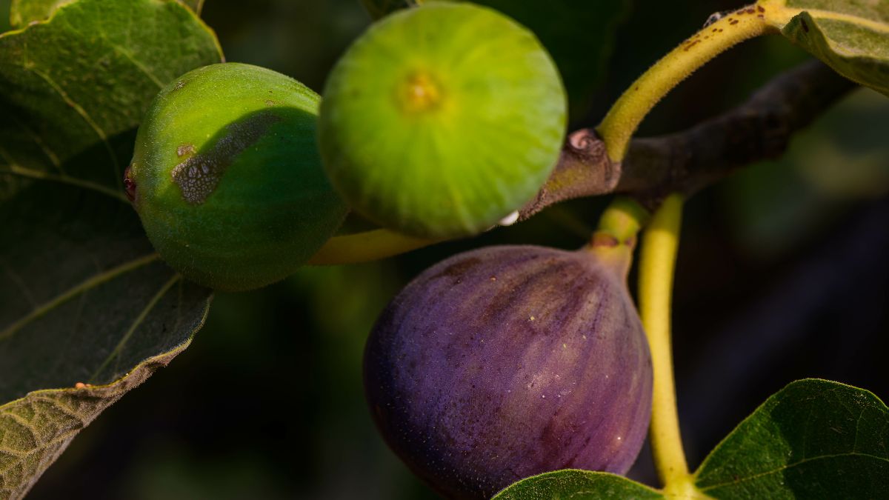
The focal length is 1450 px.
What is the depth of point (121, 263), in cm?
26.2
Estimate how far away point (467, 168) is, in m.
0.178
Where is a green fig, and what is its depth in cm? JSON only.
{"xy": [232, 177], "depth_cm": 21.3}
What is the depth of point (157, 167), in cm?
21.4
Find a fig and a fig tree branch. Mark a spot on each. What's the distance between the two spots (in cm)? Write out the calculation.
Fig: at (511, 368), depth ≈ 22.0 cm
Fig tree branch: at (695, 143), depth ≈ 27.0 cm
Offset in the image plane ≈ 5.3 cm
Depth offset = 27.0 − 22.0 = 5.0 cm
Straight-line distance = √(offset in the image plane² + depth offset²) = √(5.3² + 5.0²) = 7.3 cm
